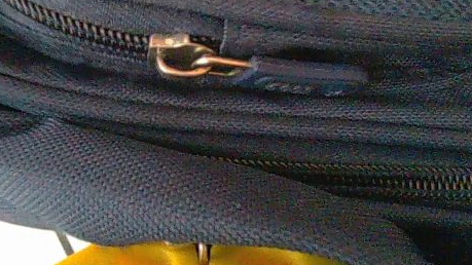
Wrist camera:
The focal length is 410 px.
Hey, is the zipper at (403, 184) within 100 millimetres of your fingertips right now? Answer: yes
